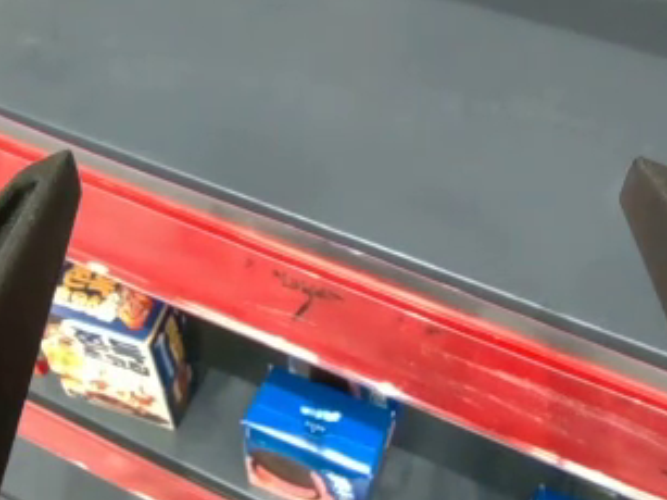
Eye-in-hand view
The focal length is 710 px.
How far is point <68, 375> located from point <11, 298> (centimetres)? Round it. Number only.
53
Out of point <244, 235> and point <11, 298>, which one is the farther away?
point <244, 235>
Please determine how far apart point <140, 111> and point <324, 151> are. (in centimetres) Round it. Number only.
8
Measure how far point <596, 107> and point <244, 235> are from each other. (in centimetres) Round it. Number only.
16
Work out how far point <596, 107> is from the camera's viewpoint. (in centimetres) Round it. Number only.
30
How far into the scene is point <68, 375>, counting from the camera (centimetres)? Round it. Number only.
58
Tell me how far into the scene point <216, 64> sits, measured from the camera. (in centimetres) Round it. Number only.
29
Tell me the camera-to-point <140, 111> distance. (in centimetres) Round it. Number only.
28
